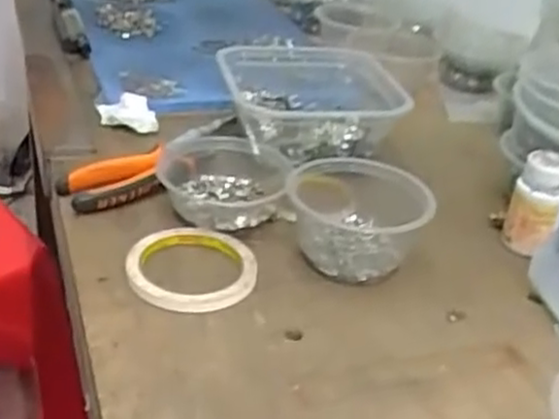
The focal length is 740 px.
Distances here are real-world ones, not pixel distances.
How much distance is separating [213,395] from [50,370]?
0.68 m

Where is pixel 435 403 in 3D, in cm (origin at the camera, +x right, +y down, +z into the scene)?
(10.1, 12.6, 48.2)

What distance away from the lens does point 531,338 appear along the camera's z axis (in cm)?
54.6

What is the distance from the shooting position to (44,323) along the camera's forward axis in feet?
3.34

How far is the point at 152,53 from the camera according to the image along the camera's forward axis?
91.1 centimetres

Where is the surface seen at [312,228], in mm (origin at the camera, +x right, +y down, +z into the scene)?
(28, 16, 628)

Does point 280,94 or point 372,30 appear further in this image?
point 372,30

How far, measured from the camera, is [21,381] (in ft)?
4.63

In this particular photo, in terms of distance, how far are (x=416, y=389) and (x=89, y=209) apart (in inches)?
12.29

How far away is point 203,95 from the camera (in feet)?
2.69

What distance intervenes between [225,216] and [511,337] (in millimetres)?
240

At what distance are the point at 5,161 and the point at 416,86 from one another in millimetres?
1004

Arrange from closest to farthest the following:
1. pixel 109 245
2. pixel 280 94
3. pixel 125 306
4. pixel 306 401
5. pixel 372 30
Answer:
pixel 306 401 → pixel 125 306 → pixel 109 245 → pixel 280 94 → pixel 372 30

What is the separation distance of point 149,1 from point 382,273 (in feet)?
2.20

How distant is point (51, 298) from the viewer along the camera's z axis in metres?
1.00

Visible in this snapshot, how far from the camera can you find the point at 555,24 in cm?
75.5

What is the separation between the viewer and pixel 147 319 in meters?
0.52

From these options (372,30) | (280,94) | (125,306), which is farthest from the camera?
(372,30)

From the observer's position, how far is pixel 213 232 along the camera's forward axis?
603 mm

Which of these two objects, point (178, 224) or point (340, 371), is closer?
point (340, 371)

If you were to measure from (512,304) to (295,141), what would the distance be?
25.1 centimetres

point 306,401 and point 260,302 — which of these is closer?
point 306,401

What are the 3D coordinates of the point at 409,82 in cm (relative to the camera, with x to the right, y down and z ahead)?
(16.6, -16.2, 94.9)
